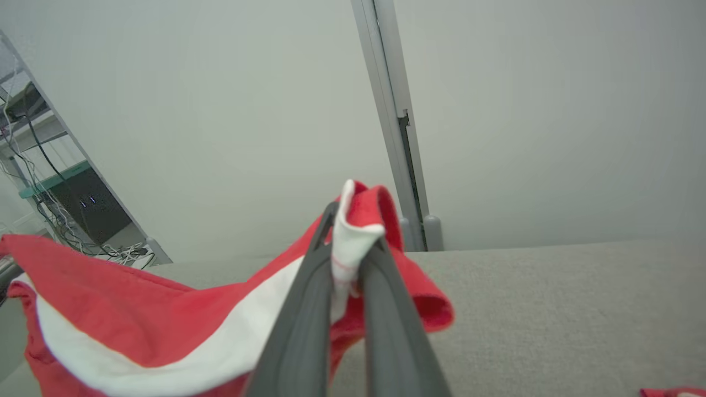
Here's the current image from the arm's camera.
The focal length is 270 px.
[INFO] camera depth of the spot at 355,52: 51.8 cm.
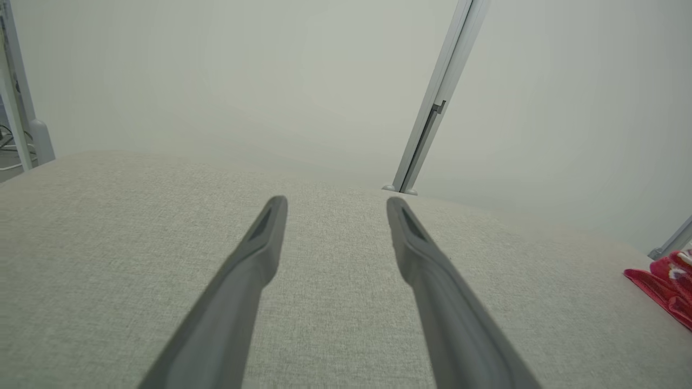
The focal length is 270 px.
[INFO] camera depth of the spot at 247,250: 7.7 cm.
